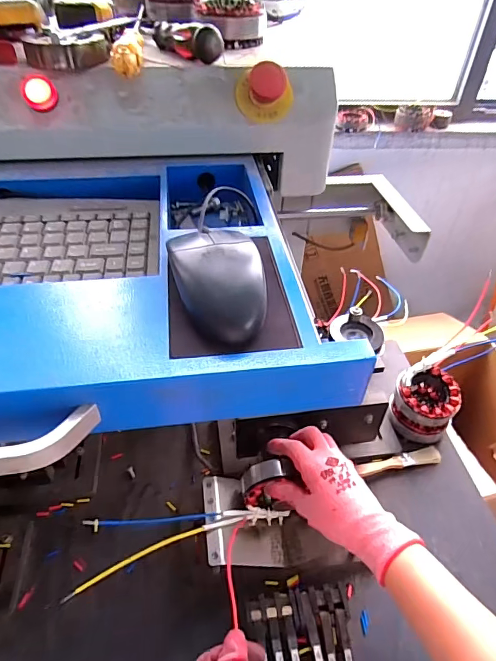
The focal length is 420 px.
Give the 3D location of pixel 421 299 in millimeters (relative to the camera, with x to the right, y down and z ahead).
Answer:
(624, -110, 1521)

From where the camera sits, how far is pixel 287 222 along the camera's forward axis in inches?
23.27

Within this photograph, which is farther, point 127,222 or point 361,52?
point 361,52

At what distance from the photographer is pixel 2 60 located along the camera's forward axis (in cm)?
42.1

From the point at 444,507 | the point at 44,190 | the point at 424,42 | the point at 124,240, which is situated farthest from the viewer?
the point at 424,42

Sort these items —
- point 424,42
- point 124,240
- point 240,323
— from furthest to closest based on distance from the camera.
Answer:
point 424,42 > point 124,240 > point 240,323

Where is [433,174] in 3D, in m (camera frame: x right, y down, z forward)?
(0.549, -0.462, 1.257)

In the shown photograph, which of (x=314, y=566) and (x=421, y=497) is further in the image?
(x=421, y=497)

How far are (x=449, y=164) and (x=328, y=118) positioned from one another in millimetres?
971

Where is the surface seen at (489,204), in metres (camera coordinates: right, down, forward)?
(0.757, -0.394, 1.331)

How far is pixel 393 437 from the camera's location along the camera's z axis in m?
0.624

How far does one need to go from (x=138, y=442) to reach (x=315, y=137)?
47.2cm

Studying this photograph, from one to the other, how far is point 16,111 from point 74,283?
21.0 cm

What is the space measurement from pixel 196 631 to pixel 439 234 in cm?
133.7

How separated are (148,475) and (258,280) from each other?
16.25 inches

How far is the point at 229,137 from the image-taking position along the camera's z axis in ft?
1.468

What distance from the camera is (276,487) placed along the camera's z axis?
1.496ft

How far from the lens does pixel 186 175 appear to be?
1.481 ft

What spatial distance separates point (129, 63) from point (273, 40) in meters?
1.128

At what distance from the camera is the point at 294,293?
0.985 ft

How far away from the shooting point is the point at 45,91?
404mm

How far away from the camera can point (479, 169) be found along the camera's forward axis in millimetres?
1255

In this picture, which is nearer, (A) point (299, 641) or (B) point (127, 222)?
(B) point (127, 222)
